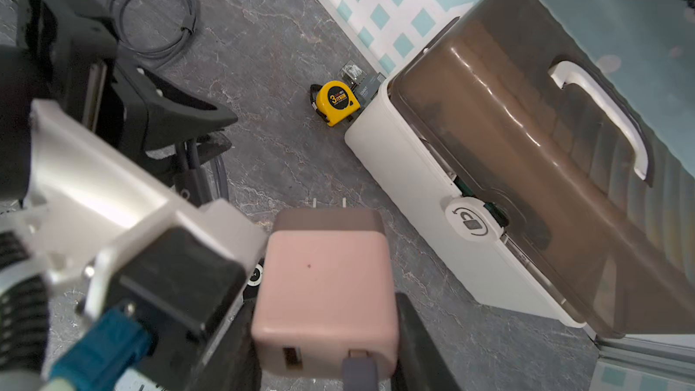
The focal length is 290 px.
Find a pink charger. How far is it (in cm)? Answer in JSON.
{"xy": [325, 310], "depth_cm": 7.8}
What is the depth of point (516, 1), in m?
0.297
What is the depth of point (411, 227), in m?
0.435
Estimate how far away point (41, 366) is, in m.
0.072
